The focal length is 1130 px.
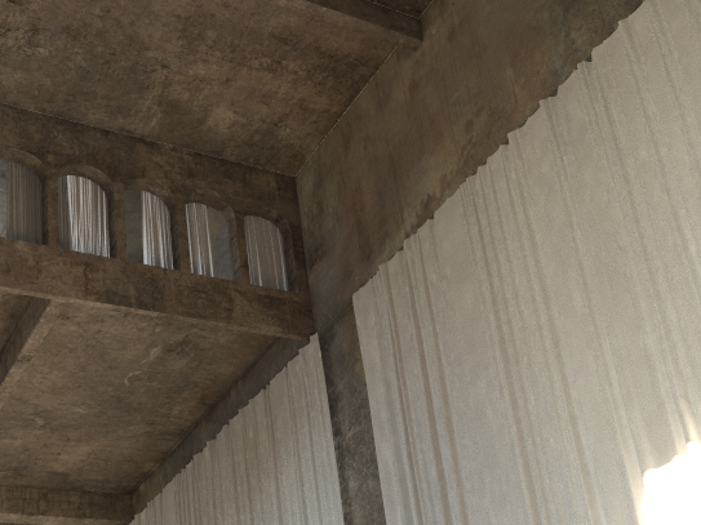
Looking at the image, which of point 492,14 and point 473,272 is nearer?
point 473,272

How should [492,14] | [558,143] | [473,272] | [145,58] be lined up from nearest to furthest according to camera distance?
1. [558,143]
2. [473,272]
3. [492,14]
4. [145,58]

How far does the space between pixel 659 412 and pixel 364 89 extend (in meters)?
7.59

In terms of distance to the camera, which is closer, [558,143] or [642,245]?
[642,245]

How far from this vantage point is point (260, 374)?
17.2 m

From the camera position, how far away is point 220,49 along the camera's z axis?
15.0 metres

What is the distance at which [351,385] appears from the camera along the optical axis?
14.8 metres

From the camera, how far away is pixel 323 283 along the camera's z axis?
15954 millimetres

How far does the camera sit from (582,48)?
1188 cm

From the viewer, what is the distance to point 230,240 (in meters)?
16.3

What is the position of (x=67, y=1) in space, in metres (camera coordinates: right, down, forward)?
(-3.29, -3.00, 14.05)

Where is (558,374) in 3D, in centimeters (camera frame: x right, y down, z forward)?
(201, 108, 1088)

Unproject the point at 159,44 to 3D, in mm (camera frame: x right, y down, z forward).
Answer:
(-2361, -2668, 14788)

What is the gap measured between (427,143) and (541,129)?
2455mm

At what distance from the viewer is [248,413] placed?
17.0 metres

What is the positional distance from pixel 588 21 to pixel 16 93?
24.5ft

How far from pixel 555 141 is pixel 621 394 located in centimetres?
290

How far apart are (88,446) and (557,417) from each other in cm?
1072

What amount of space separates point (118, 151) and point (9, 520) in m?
7.99

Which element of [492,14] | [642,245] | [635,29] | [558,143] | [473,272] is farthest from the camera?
[492,14]

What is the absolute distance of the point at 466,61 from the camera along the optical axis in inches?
542

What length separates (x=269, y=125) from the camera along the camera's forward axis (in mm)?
16308

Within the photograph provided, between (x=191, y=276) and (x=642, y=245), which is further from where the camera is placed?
(x=191, y=276)
